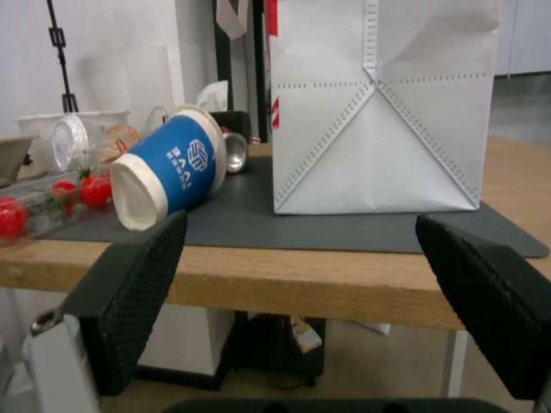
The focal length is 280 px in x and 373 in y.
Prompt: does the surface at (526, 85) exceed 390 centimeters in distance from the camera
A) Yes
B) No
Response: B

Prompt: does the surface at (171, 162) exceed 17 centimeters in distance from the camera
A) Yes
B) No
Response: A

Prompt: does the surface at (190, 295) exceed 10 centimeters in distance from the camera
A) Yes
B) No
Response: A

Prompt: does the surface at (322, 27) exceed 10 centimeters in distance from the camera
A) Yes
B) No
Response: A

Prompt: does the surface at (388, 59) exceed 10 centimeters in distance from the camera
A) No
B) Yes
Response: B

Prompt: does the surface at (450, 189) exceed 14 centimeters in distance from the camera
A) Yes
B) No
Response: A

